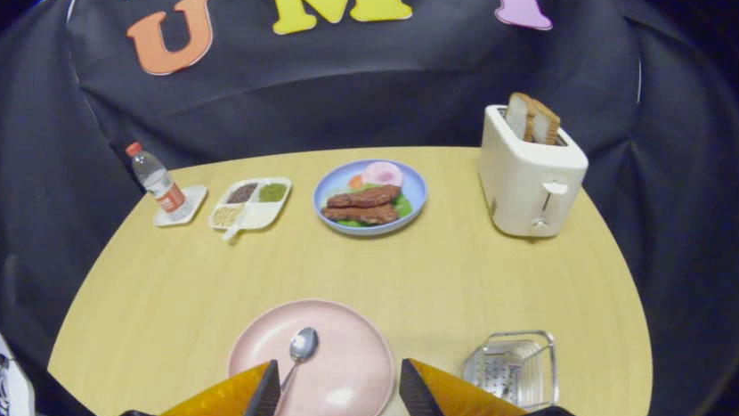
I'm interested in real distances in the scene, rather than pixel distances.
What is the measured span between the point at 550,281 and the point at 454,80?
576mm

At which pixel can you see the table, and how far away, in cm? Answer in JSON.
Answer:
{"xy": [439, 273], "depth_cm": 39.2}

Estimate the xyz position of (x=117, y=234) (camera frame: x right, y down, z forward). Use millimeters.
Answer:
(-706, 57, 570)

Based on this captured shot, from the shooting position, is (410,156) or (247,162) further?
(247,162)

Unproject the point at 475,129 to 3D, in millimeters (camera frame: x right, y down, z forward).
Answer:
(297, -257, 740)

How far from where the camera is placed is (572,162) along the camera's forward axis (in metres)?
0.30

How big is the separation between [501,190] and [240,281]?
436mm

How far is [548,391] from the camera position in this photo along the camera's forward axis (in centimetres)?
21.8

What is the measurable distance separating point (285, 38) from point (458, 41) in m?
0.43

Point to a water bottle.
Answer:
[157,181]

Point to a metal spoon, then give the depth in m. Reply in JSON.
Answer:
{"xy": [300, 348], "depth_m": 0.299}

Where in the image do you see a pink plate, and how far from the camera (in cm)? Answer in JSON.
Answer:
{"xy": [341, 335], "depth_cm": 31.9}

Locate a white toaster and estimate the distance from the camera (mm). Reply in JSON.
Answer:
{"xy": [530, 175], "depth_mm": 336}

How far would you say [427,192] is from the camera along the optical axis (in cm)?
54.1

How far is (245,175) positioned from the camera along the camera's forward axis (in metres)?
0.66

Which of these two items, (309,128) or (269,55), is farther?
(309,128)

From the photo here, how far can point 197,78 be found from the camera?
640mm

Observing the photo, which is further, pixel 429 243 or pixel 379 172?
pixel 379 172

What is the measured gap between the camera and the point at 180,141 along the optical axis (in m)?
0.78

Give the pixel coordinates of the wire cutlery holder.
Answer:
(512,369)

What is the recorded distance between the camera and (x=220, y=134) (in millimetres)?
777

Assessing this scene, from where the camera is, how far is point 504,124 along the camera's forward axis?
0.40m

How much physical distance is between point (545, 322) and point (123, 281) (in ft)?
2.56
